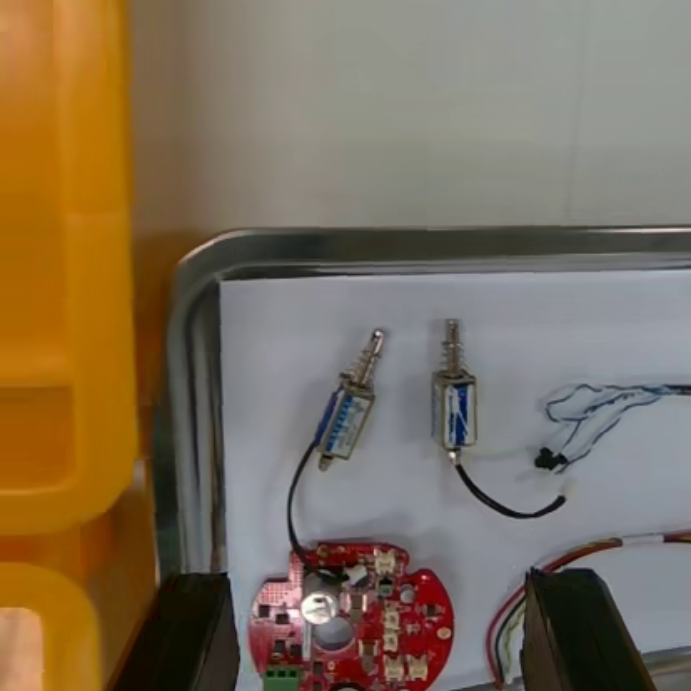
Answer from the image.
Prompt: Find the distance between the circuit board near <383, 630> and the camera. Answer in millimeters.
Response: 288 millimeters

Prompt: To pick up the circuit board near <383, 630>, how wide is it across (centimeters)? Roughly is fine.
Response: 9 centimeters

